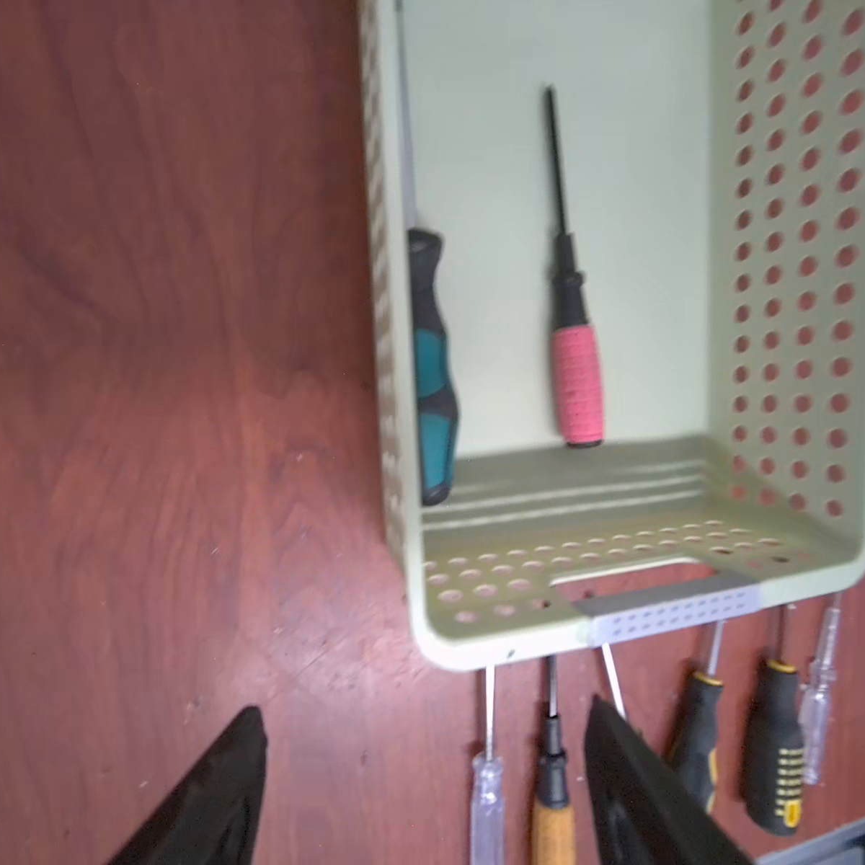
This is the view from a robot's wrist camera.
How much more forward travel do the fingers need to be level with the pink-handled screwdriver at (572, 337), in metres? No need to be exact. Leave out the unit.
0.16
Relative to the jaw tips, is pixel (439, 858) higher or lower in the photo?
lower
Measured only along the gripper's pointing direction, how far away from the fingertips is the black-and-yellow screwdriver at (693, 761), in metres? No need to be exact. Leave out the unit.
0.10
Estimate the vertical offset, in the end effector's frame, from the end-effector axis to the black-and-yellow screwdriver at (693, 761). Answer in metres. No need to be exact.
down: 0.19
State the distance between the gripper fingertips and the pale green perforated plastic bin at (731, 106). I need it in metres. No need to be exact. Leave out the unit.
0.31
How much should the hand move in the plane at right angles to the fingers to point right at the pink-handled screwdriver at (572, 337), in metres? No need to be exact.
right: 0.07, then up: 0.02
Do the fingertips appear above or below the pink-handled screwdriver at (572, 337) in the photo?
below
